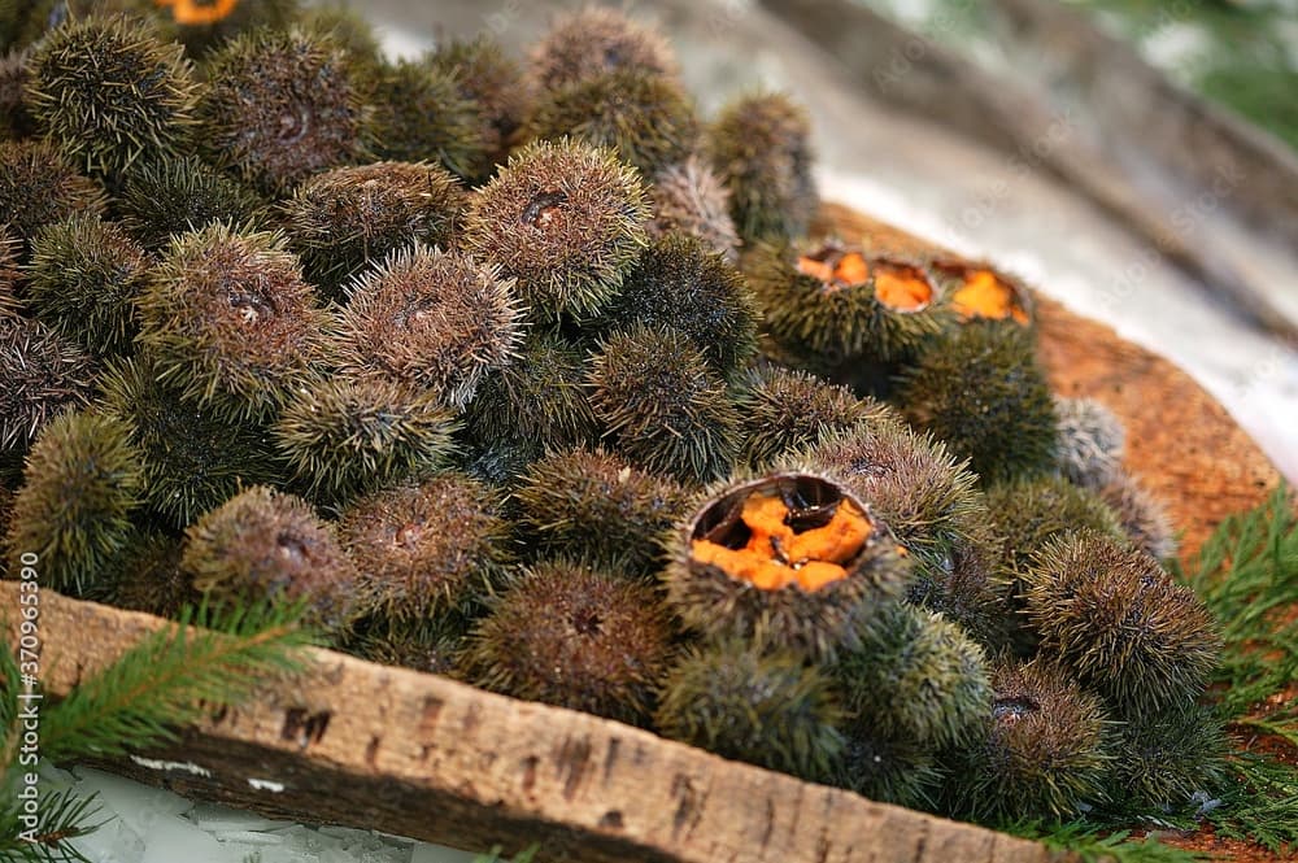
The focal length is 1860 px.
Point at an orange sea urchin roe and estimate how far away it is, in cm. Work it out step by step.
Position in the image: (788, 546)
Endpoints: (693, 556), (869, 537)
Size in the image = √((869 − 693)² + (556 − 537)²) = 177 px
Physical size ≈ 5.1 cm
Distance from the camera = focal length × physical size / size in the image = 1860 × 5.1 / 177 = 53.6 cm
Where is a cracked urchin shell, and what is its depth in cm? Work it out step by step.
Position in the image: (785, 566)
Endpoints: (671, 561), (907, 571)
Size in the image = √((907 − 671)² + (571 − 561)²) = 236 px
Physical size ≈ 6.7 cm
Distance from the camera = focal length × physical size / size in the image = 1860 × 6.7 / 236 = 52.8 cm
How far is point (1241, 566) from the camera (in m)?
0.686
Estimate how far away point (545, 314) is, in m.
0.585
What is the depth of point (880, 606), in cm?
52.1
